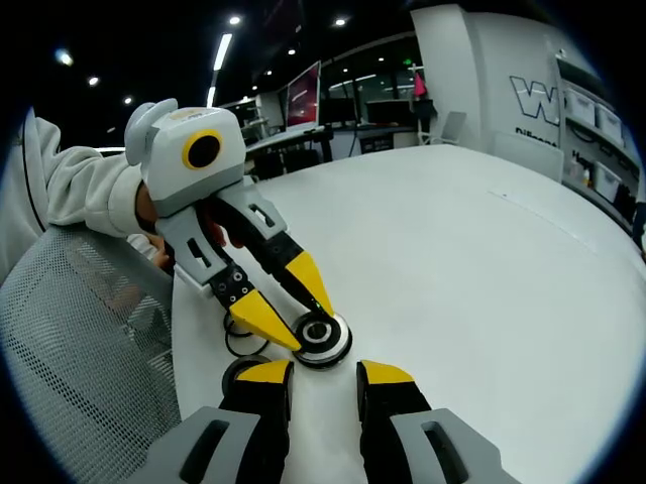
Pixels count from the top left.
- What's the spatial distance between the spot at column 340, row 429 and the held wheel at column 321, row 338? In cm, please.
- That's roughly 6.2 cm.
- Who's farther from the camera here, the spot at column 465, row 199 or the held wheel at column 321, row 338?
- The spot at column 465, row 199 is the farther one.
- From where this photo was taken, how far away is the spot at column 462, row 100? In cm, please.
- Around 126.5 cm.
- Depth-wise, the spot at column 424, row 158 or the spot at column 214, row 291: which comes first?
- The spot at column 214, row 291 is closer to the camera.
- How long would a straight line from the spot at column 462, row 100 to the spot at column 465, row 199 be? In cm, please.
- Looks like 193.8 cm.
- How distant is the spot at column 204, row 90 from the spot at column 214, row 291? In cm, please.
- My estimate is 480.6 cm.
